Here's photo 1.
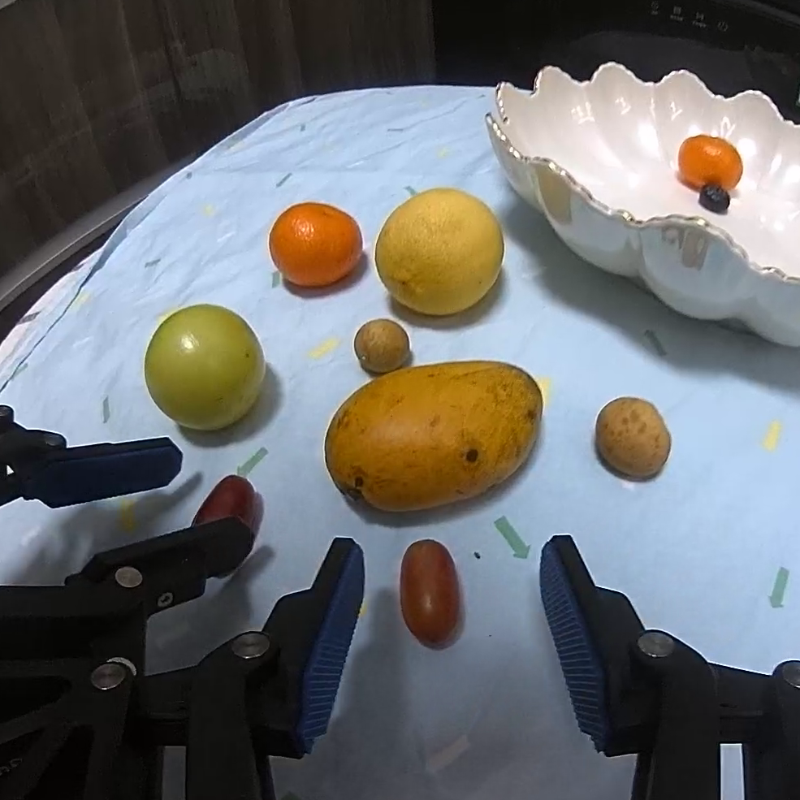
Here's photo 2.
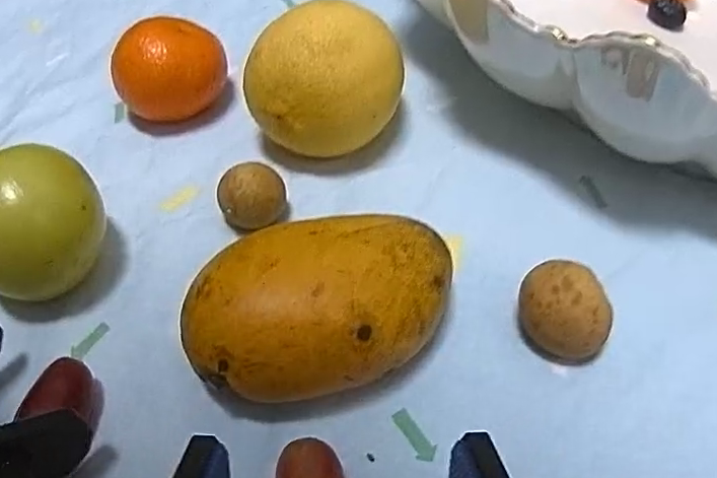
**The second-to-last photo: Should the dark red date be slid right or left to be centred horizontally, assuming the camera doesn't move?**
Right

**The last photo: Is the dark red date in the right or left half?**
Left

